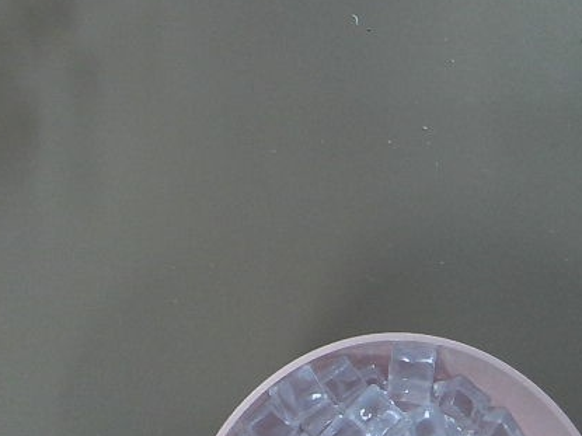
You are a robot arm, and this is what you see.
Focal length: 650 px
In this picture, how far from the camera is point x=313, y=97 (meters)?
0.420 m

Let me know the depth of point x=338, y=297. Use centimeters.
40.5 cm

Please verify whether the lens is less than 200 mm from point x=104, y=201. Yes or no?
no

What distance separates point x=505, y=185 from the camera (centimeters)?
42.0 cm

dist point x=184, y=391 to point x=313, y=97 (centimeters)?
20.0 cm

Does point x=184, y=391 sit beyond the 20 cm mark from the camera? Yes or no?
yes

